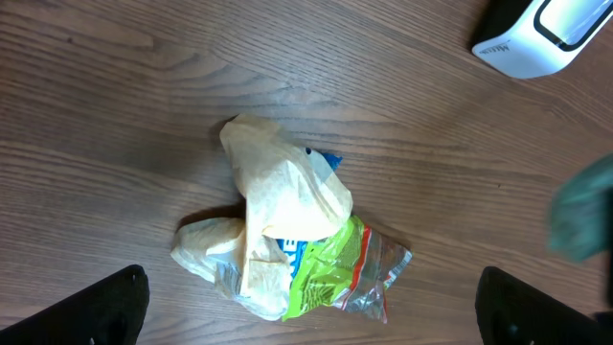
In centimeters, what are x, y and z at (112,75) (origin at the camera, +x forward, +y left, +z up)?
(27.6, 17.4, 8.8)

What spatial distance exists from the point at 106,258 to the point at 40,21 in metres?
0.221

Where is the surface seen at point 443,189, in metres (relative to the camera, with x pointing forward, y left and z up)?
(0.404, -0.178, -0.021)

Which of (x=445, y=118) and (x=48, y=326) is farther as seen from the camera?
(x=445, y=118)

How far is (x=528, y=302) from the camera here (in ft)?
0.240

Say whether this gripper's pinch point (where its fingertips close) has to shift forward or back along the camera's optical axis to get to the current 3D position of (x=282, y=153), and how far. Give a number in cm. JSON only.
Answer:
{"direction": "forward", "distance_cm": 18.0}

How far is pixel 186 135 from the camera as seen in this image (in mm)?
305

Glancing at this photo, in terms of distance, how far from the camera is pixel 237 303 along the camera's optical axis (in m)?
0.368

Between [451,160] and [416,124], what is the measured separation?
2.91 inches

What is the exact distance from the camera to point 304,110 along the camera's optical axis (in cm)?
32.9

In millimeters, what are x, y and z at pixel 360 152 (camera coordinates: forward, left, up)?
(359, -61, 23)

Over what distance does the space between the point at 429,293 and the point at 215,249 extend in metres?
0.322

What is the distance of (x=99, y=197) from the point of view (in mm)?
299

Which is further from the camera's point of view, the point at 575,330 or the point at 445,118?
the point at 445,118

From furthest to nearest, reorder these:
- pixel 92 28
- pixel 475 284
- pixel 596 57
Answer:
pixel 596 57 → pixel 92 28 → pixel 475 284

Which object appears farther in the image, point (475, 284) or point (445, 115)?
point (445, 115)

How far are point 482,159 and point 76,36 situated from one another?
1.514 ft

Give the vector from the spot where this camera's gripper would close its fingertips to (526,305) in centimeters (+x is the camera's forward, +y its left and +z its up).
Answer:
(-2.4, -5.1, 0.3)

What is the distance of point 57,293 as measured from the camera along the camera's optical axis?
12.29 inches

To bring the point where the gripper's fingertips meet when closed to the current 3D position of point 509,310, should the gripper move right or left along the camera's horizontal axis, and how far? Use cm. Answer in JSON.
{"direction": "right", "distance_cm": 5.1}

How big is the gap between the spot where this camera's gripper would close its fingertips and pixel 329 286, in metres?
0.282

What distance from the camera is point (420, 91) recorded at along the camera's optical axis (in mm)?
359

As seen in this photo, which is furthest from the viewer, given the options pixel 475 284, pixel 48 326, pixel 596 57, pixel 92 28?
pixel 596 57

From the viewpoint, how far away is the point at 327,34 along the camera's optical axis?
0.315 meters

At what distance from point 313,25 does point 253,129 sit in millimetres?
122

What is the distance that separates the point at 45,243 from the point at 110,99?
0.155 meters

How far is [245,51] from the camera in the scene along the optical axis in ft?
0.983
